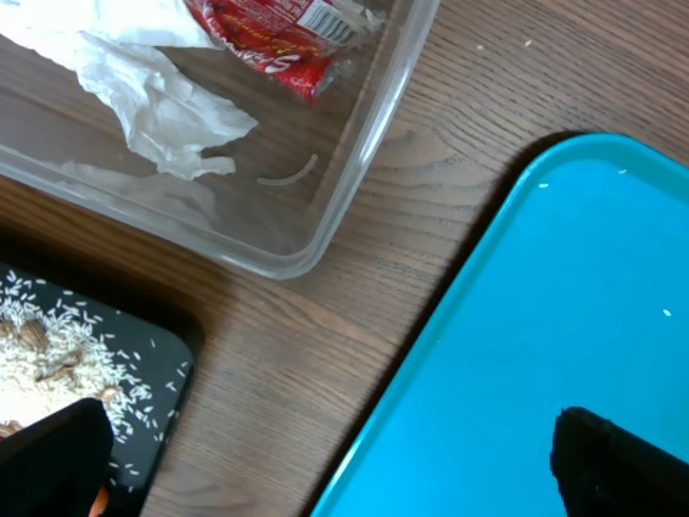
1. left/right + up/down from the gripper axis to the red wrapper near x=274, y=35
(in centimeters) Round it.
You'd move 3 centimeters to the left and 7 centimeters up.
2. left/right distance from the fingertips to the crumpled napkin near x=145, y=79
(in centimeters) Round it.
About 9 centimeters to the left.
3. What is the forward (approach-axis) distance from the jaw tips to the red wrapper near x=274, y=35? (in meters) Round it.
0.18 meters in the pointing direction.
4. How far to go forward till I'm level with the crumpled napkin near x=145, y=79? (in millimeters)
Close to 168 millimeters.
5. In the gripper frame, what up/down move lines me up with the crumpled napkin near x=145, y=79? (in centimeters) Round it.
It's 5 centimeters up in the gripper's frame.
